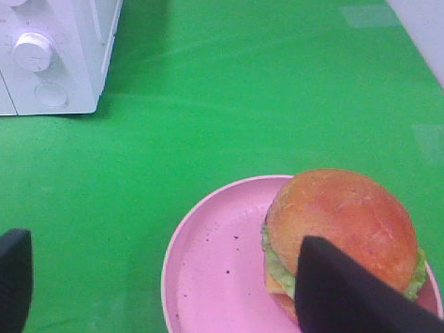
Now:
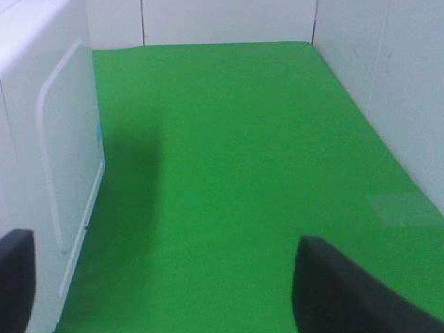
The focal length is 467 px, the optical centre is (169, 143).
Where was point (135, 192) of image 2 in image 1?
[150, 11]
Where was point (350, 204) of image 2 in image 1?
[326, 14]
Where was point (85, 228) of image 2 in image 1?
[114, 35]
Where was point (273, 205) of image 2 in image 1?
[263, 17]
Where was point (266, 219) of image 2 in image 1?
[256, 26]
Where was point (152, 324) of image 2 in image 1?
[168, 94]
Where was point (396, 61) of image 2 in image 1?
out of view
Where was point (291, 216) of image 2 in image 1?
[277, 24]
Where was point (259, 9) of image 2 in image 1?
out of view
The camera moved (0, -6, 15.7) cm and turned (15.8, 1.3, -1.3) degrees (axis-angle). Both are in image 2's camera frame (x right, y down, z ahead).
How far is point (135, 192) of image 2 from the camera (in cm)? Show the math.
Same point in image 1: (150, 11)
Lens distortion: small
Without the rotation = (150, 11) rotated by (-15.8, -1.3, 1.3) degrees = (142, 143)
Parallax in y = 143 - 192 = -49 px
Pixels from centre = 143 - 143 = 0 px
Depth = (focal length × move down - pixels from centre × move ahead) / parallax = (467 × (-6) - 0 × 15.7) / (-49) = (-2802 - 0) / (-49) = -2802 / (-49) = 57.2 cm
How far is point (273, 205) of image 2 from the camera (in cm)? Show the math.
Same point in image 1: (263, 17)
Lens distortion: small
Without the rotation = (263, 17) rotated by (-15.8, -1.3, 1.3) degrees = (250, 151)
Parallax in y = 151 - 205 = -54 px
Pixels from centre = 151 - 143 = 8 px
Depth = (focal length × move down - pixels from centre × move ahead) / parallax = (467 × (-6) - 8 × 15.7) / (-54) = (-2802 - 125.6) / (-54) = -2927.6 / (-54) = 54.2 cm
